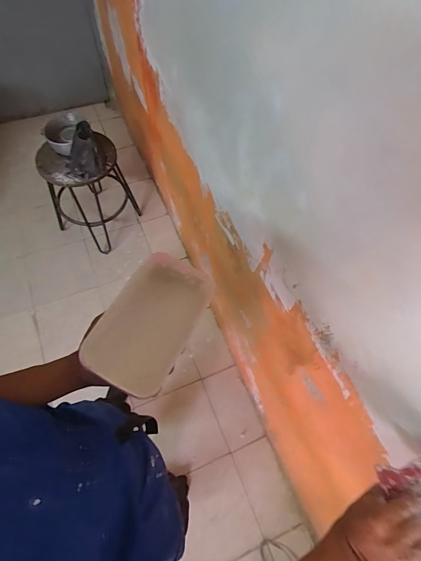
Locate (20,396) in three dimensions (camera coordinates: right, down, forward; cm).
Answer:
(-25.0, 15.2, 42.5)

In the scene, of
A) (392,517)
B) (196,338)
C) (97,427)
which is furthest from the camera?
(196,338)

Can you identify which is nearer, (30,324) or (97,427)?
(97,427)

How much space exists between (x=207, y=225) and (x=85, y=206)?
0.877 metres

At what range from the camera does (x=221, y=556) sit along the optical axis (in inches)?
43.84

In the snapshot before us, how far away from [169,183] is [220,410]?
1006mm

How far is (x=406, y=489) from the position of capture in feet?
1.263

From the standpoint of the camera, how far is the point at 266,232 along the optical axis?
2.181 ft

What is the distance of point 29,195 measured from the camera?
5.634ft

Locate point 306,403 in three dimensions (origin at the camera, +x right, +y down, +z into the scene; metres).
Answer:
(0.237, 0.303, 0.798)

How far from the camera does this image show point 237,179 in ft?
2.299

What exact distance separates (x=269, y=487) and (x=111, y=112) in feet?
6.951

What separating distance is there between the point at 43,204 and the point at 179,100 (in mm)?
1115

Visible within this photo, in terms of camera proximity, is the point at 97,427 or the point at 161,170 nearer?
the point at 97,427

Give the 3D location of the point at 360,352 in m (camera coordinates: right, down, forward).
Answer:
(0.233, 0.112, 0.503)

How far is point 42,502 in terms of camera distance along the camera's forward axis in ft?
1.031

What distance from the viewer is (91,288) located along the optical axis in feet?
5.085

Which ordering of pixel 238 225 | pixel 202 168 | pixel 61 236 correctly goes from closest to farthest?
pixel 238 225 → pixel 202 168 → pixel 61 236

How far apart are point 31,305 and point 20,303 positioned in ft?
0.161

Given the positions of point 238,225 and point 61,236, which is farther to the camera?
point 61,236

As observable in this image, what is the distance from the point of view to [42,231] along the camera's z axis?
165.6 centimetres

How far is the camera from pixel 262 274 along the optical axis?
0.768 metres

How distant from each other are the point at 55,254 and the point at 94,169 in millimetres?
611
